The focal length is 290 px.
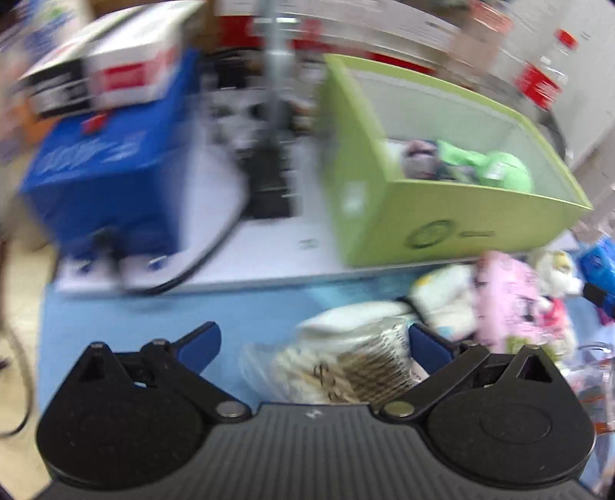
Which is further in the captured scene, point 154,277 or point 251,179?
point 251,179

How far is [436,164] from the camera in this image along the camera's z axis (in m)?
0.241

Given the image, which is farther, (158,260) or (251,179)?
(251,179)

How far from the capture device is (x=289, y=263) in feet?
0.636

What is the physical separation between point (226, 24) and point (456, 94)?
0.931 ft

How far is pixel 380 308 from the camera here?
173 millimetres

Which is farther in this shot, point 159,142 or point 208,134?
point 208,134

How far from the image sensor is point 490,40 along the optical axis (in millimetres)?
204

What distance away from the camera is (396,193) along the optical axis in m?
0.134

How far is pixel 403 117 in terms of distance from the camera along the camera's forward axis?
265mm

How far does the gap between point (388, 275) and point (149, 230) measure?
174mm

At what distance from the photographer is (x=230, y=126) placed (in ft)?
0.785

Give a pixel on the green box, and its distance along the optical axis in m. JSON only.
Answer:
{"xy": [454, 215], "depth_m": 0.163}

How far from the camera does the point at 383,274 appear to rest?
215 mm

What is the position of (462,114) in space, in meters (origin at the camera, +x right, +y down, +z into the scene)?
(0.168, -0.162, 0.269)

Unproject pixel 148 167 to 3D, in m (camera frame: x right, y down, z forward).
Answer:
(-0.080, -0.042, 0.114)

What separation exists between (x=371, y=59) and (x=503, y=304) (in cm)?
28.3

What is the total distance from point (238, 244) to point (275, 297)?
1.77 inches
